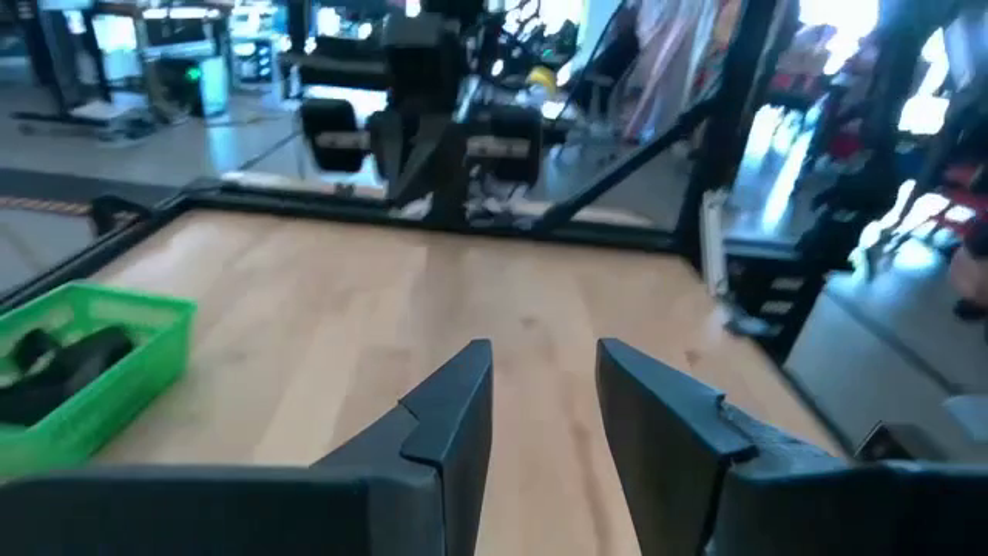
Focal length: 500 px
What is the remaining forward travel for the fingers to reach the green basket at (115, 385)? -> approximately 200 millimetres
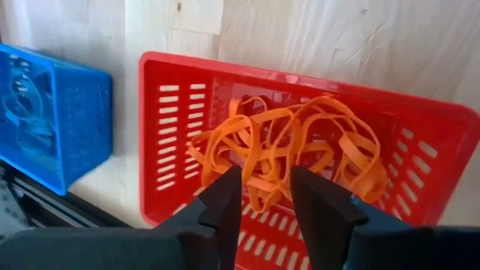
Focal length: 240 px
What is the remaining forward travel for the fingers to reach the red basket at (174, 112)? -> approximately 61 millimetres
